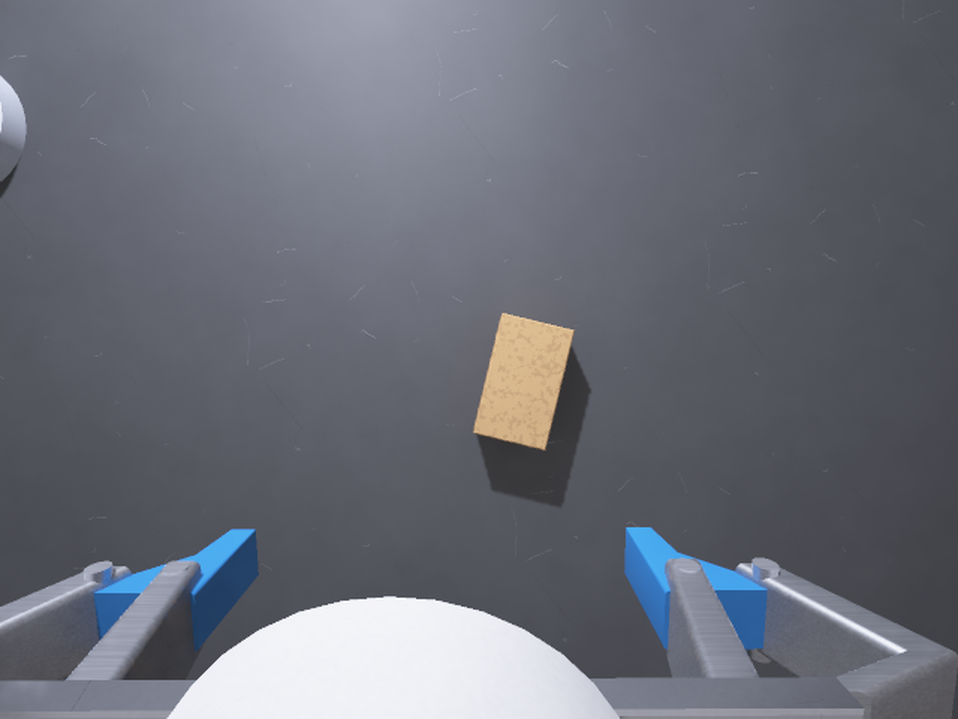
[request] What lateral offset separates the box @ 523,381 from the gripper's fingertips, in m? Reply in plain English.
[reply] Relative to the jaws, the side-to-side position of the box @ 523,381 is 0.035m right.
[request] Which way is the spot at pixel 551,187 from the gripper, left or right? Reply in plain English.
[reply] Horizontally, the spot at pixel 551,187 is offset from the gripper to the right.
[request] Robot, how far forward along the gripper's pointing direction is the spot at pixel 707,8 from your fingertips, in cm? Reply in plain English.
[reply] The gripper's remaining advance to be level with the spot at pixel 707,8 is 25.1cm.
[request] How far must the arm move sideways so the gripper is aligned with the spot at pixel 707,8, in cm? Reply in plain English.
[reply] I need to move sideways to line up with the spot at pixel 707,8, and the move is 16.1cm right.
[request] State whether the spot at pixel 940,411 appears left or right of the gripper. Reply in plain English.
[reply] With respect to the fingers, the spot at pixel 940,411 is located on the right.
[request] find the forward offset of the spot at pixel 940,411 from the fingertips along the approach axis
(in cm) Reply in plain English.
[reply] Projected onto the approach axis, the distance from the fingertips to the spot at pixel 940,411 comes to 22.0cm.
